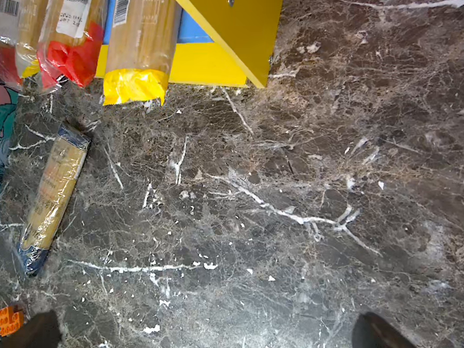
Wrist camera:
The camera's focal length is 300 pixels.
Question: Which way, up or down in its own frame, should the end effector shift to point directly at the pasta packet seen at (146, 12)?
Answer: up

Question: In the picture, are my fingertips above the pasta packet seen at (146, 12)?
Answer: no

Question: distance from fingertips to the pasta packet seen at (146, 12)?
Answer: 27.2 cm

